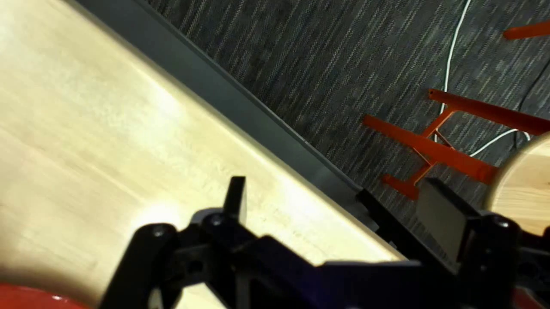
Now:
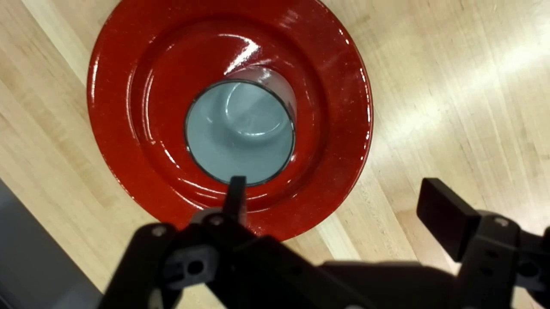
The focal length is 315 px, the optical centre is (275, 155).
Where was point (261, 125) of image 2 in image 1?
out of view
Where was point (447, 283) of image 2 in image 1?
on the gripper
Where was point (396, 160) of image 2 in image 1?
out of view
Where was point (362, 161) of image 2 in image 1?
out of view
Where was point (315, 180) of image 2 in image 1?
out of view
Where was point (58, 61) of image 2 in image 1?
out of view
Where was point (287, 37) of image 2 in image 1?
out of view
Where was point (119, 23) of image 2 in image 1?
out of view
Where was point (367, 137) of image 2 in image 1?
out of view
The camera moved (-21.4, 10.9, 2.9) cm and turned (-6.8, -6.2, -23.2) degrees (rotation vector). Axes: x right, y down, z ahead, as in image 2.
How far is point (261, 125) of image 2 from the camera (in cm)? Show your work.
In image 1: out of view, so can't triangulate
Depth ≈ 29.5 cm
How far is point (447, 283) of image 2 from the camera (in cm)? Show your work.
In image 1: it moves with the camera, so can't triangulate
Depth ≈ 8.7 cm
